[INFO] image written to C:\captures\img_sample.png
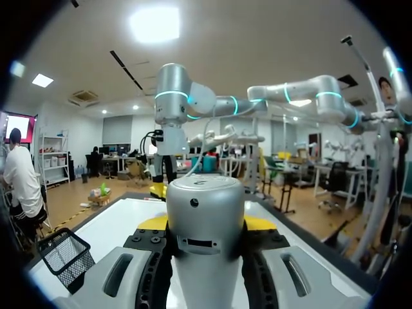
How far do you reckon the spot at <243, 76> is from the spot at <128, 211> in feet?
10
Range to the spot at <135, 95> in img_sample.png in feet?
11
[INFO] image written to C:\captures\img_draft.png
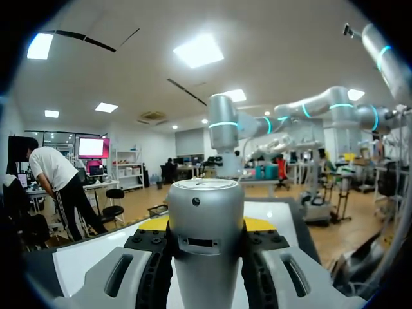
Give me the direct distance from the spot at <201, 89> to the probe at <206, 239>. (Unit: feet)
11
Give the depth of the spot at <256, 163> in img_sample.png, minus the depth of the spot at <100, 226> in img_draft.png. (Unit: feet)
3
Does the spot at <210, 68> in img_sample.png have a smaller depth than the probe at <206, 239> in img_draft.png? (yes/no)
no
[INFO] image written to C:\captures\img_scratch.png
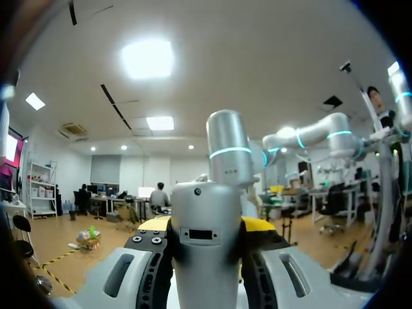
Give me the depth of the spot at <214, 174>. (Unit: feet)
1
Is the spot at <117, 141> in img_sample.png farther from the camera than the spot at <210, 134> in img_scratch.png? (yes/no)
yes
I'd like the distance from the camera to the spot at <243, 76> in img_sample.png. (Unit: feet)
8
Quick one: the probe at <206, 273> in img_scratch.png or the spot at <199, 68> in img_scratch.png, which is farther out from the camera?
spot at <199, 68> in img_scratch.png
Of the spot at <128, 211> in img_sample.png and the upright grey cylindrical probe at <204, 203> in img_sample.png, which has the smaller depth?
upright grey cylindrical probe at <204, 203> in img_sample.png
